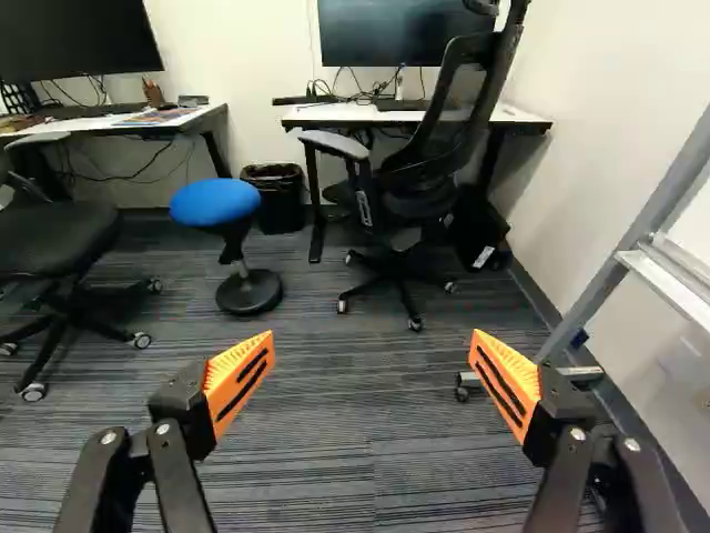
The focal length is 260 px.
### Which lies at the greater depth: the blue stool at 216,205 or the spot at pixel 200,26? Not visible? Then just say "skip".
Seen from the camera, of the blue stool at 216,205 and the spot at pixel 200,26 the further one is the spot at pixel 200,26.

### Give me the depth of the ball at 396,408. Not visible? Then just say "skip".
skip

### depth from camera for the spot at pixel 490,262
The camera is separated from the spot at pixel 490,262 by 1.60 m.

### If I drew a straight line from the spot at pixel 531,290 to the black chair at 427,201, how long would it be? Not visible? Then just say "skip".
Measured point to point, the spot at pixel 531,290 and the black chair at 427,201 are 0.83 m apart.

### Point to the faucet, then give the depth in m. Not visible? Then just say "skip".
skip

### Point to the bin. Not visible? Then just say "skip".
277,205

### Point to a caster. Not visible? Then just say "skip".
464,394

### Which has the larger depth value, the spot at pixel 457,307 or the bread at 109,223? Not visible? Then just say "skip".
skip

